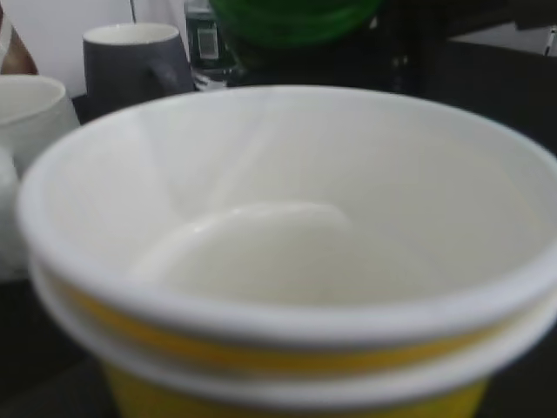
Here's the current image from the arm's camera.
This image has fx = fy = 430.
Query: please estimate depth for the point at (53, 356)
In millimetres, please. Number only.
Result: 172
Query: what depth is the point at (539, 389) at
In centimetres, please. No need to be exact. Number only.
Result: 16
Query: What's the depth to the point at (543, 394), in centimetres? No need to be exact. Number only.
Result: 16
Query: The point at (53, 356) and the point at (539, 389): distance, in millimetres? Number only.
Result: 189
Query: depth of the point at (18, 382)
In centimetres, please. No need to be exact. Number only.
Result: 16
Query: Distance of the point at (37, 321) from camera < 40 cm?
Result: yes
